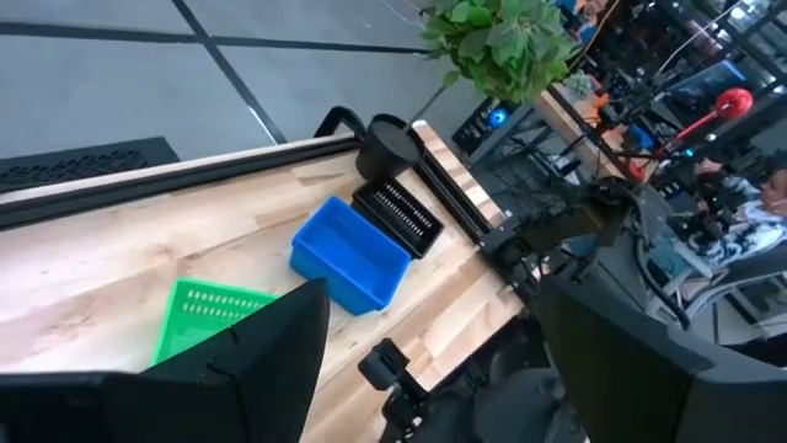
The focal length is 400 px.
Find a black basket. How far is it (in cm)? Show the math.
Location: (386, 203)
Endpoints: (364, 186), (433, 242)
Apparent span = sqrt((433 - 364)**2 + (242 - 186)**2) = 89 px
Actual span ~ 15.9 cm
Depth = focal length * actual span / apparent span = 400 * 15.9 / 89 = 71.5 cm
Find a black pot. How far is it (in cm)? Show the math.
Location: (391, 149)
Endpoints: (364, 143), (418, 161)
Apparent span = sqrt((418 - 364)**2 + (161 - 143)**2) = 57 px
Actual span ~ 10.4 cm
Depth = focal length * actual span / apparent span = 400 * 10.4 / 57 = 73.0 cm
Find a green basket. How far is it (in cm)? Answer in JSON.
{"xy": [209, 307], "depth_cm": 44.3}
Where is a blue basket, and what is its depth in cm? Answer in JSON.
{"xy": [346, 252], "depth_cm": 62.4}
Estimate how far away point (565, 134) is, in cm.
195.5
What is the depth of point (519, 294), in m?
0.85
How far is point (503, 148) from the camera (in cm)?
310.2
